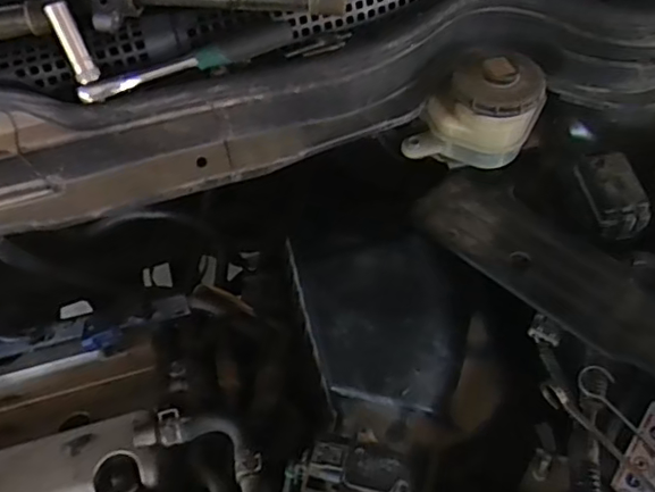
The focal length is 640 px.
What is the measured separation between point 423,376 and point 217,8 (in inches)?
11.54

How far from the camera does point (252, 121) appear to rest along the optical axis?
1.623 feet

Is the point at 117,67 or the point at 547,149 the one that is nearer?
the point at 117,67

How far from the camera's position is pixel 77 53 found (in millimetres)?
417

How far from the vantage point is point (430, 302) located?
497 mm

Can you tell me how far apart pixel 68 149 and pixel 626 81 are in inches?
17.11

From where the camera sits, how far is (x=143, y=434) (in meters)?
0.52

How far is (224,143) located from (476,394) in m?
0.28

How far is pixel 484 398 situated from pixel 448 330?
0.196 ft

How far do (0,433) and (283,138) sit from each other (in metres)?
0.37

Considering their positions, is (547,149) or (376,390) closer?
(376,390)

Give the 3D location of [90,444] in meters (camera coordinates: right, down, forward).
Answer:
(-0.188, 0.158, 0.523)

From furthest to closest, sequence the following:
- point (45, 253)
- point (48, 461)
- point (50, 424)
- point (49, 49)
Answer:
point (45, 253), point (50, 424), point (48, 461), point (49, 49)

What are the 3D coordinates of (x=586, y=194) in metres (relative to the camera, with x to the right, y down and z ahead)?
(0.219, -0.043, 0.527)

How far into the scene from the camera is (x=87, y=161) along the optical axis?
1.579 feet

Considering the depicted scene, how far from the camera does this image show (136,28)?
0.45m

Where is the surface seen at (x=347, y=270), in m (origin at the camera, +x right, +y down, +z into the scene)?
(0.017, 0.020, 0.509)

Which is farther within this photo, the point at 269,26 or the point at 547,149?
the point at 547,149

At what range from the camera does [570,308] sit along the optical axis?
1.524 ft

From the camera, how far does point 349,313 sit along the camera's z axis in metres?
0.49

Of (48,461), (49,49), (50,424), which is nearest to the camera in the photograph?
(49,49)

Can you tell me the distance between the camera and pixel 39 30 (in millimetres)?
435

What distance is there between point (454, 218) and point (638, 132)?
182 mm
